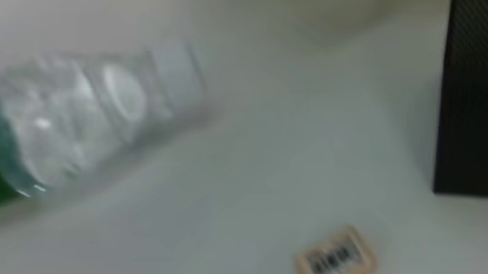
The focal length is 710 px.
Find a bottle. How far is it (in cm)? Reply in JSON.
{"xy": [55, 127], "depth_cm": 32.2}
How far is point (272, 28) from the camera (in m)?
0.38
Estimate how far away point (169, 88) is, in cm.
34.2
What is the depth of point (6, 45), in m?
0.39
